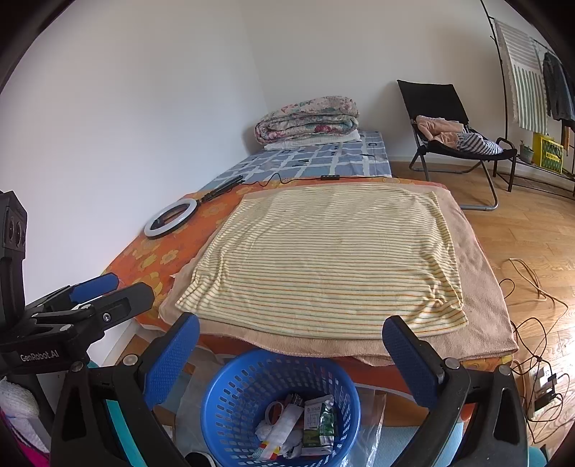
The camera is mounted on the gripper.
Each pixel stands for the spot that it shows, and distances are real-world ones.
The spot at (456, 195) lies at a distance from the spot at (212, 428) of about 63.3 inches.
From the viewpoint of this photo, the spot at (153, 227) is 30.4 inches away.
From the viewpoint of this photo, the spot at (381, 123) is 61.1 inches away.
The range from the camera to the spot at (266, 292) is 15.1 inches.
Of the spot at (372, 89) and the spot at (212, 428), the one farther from the camera is the spot at (372, 89).
From the spot at (266, 292) to the spot at (381, 123) it is 72.7 inches.
